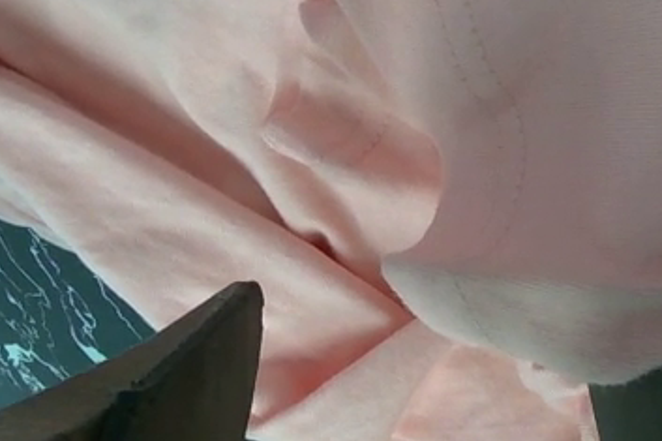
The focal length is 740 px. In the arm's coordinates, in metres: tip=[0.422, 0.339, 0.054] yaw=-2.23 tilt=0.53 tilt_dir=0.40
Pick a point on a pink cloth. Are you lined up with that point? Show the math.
Pink cloth: pixel (488, 44)
Going straight down, the gripper lands at: (483, 211)
Error right in the image ≈ 0.008 m
Error up in the image ≈ 0.052 m
Image right, in the arm's axes = (cos(yaw), sin(yaw)) = (cos(-2.23), sin(-2.23)) = (-0.612, -0.790)
Image up, in the arm's axes = (-sin(yaw), cos(yaw)) = (0.790, -0.612)
Move = error right × image right + error up × image up = 0.008 × (-0.612, -0.790) + 0.052 × (0.790, -0.612) = (0.036, -0.038) m
New position = tip + move = (0.422, 0.339) + (0.036, -0.038) = (0.458, 0.301) m
Distance to move = √(0.036² + (-0.038)²) = 0.052 m
Lined up (within 0.02 m)? 0.052 ≥ 0.02, so no
